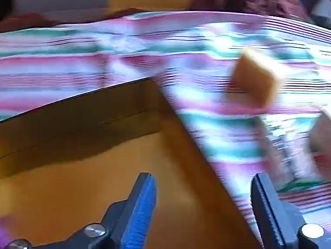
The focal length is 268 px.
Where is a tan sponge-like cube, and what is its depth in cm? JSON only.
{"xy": [254, 76], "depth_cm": 34.8}
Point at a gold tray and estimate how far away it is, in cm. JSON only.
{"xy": [139, 152], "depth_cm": 28.0}
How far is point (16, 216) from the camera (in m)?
0.207
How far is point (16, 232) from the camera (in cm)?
19.7
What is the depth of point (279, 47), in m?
0.447
